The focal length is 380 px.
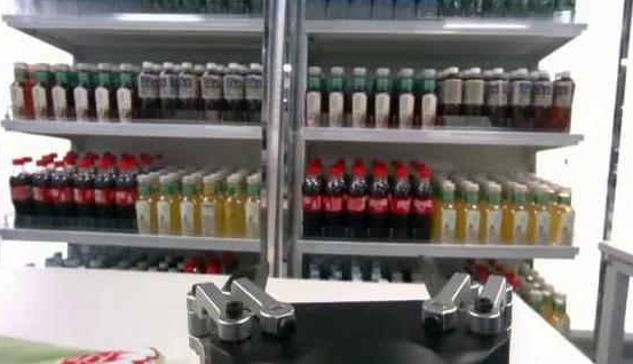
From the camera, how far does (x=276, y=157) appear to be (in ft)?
3.616

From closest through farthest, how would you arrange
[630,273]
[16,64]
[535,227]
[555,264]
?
[630,273] < [535,227] < [16,64] < [555,264]

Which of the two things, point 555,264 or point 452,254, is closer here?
point 452,254

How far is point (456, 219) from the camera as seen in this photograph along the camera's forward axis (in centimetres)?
118.4

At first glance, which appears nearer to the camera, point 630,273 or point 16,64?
point 630,273

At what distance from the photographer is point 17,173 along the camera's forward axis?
4.347 feet

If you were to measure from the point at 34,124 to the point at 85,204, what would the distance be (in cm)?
30.5

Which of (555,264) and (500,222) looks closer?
(500,222)

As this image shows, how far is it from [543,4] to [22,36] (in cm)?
230.7

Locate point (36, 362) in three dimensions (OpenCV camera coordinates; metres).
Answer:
(-0.309, 0.199, 0.431)

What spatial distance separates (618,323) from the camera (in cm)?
97.8

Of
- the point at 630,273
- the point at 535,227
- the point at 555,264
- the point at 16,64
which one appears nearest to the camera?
the point at 630,273

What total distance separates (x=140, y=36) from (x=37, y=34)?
393 mm

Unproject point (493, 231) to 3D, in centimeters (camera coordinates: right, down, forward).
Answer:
(56.2, 15.7, 116.7)

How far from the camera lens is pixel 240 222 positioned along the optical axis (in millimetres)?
1248

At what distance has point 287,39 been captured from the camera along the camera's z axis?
43.00 inches

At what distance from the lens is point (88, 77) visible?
1.298m

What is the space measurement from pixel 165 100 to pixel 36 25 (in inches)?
20.06

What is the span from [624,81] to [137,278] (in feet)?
4.250

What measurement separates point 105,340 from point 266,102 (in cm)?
75.8

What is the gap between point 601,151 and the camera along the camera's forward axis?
1485 mm

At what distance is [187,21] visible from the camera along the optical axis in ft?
4.090

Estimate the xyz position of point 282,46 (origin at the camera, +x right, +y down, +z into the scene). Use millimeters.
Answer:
(-95, -381, 1078)
